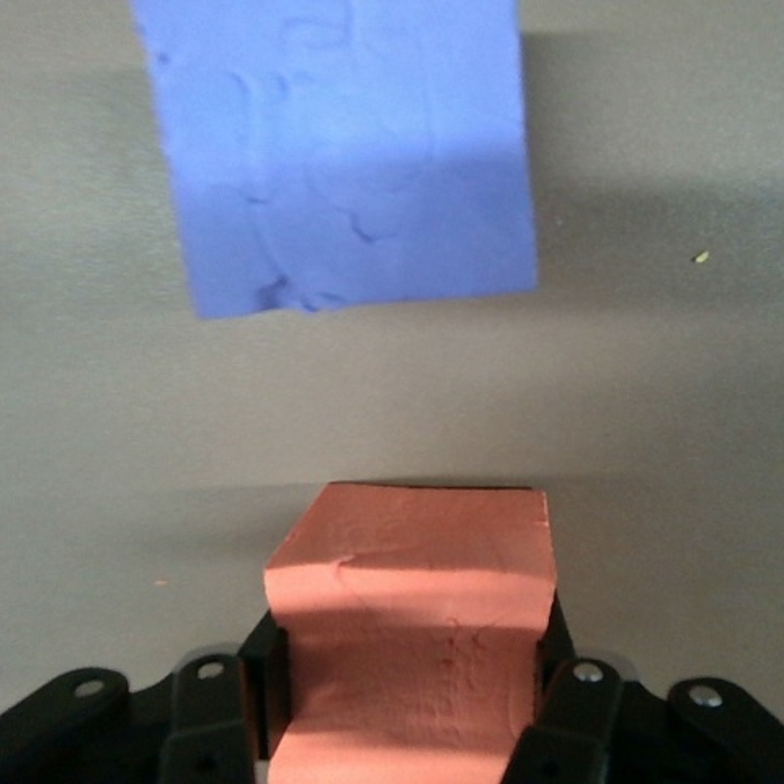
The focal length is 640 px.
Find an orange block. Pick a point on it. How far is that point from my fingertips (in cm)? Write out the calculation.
Where the fingertips would meet: pixel (419, 638), depth ≈ 16.4 cm
Orange block: pixel (412, 595), depth ≈ 13.2 cm
Ahead = object depth - fingertip depth = 13.2 - 16.4 = -3.2 cm
Right of the fingertips ≈ 0.1 cm
Down from the fingertips ≈ -2.1 cm
Straight-line distance = √(ahead² + right² + down²) = √((-3.2)² + 0.1² + (-2.1)²) = 3.8 cm
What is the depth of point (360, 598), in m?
0.132
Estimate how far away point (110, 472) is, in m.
0.181
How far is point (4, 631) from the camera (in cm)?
19.5
